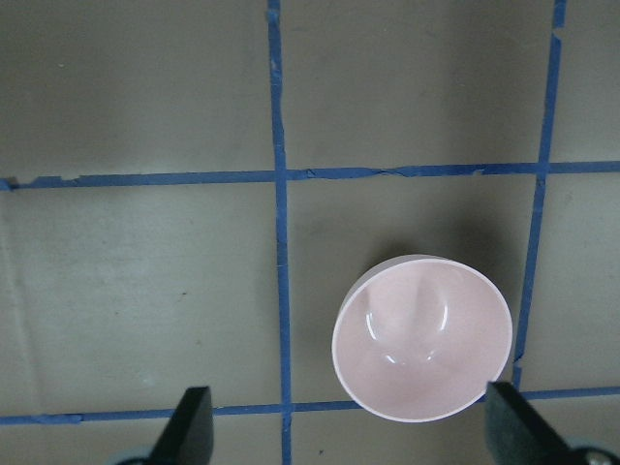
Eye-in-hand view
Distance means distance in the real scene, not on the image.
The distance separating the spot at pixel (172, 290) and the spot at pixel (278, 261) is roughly 10.2 centimeters.
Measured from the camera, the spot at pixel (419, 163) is 39.8 centimeters away.
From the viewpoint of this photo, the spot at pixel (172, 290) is 41.8 centimeters away.
